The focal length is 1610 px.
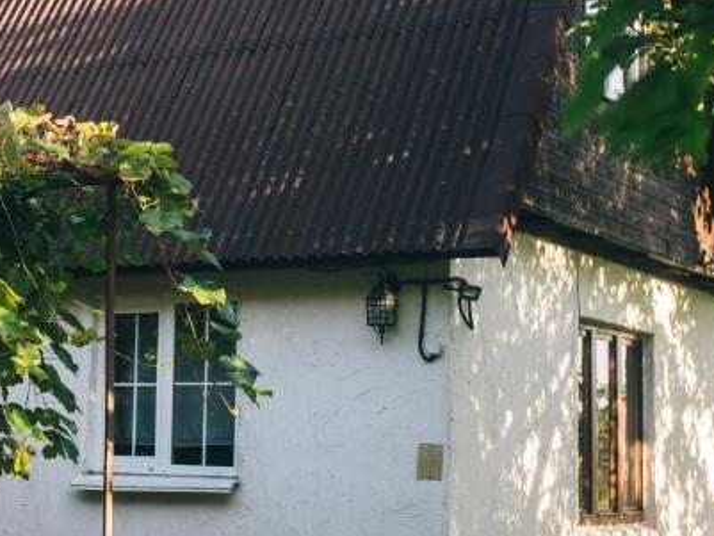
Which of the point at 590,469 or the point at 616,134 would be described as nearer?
the point at 616,134

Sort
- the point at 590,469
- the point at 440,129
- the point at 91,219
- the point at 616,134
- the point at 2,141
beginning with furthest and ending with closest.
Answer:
the point at 590,469 > the point at 440,129 > the point at 91,219 > the point at 2,141 > the point at 616,134

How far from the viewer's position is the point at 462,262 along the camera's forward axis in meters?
11.1

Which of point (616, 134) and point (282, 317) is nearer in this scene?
point (616, 134)

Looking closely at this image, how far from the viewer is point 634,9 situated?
5.72ft

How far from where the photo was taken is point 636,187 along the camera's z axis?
13.8m

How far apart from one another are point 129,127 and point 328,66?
1.70m

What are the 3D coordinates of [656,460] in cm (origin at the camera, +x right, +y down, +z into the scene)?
(255, 165, 1445)

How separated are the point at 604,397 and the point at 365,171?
3530 mm

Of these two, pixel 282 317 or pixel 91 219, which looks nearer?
pixel 91 219

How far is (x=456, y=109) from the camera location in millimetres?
11360

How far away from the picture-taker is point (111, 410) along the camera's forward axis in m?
7.79

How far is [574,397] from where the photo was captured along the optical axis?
12810 mm

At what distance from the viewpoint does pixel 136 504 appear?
12.0 meters

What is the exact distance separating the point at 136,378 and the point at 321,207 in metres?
2.19

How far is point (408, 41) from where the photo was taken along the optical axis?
1201 centimetres

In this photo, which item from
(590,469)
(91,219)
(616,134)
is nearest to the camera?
(616,134)

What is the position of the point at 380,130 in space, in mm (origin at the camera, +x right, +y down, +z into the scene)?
(160, -977, 11539)

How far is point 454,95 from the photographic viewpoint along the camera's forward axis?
11.4m

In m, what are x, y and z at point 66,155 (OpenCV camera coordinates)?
(-1.22, -0.47, 6.70)

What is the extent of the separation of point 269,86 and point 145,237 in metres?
1.60

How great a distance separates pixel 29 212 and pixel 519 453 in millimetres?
5657

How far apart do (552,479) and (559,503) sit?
21 cm
